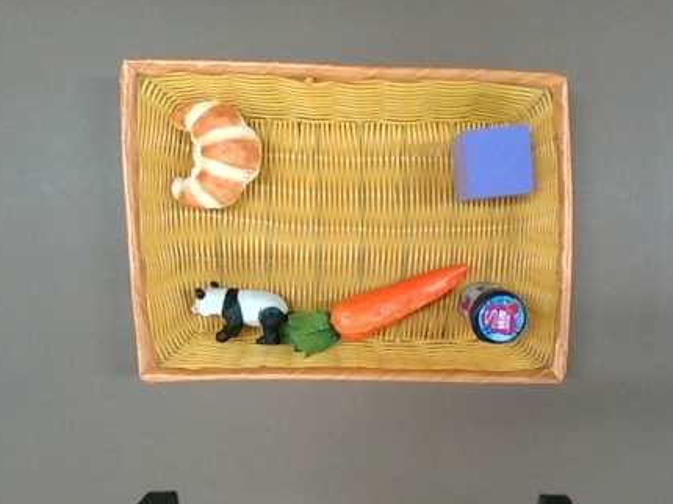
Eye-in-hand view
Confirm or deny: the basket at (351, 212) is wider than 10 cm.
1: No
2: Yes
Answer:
2: Yes
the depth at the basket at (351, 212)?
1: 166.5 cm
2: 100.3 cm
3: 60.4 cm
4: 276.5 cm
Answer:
3: 60.4 cm
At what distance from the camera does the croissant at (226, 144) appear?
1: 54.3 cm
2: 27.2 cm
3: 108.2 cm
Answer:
1: 54.3 cm
